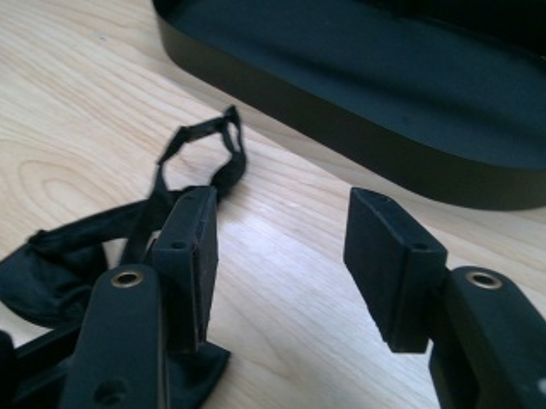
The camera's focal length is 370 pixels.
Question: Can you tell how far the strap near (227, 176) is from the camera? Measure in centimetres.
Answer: Somewhere near 16.7 cm.

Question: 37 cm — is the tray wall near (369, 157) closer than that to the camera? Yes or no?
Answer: Yes

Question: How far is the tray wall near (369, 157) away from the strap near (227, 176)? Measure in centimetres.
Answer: It's about 7.0 cm.

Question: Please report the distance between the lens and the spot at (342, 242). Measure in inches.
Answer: Maybe 6.5 in.

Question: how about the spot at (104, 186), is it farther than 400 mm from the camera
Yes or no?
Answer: No

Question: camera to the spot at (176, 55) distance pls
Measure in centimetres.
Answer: Its depth is about 23.3 cm.

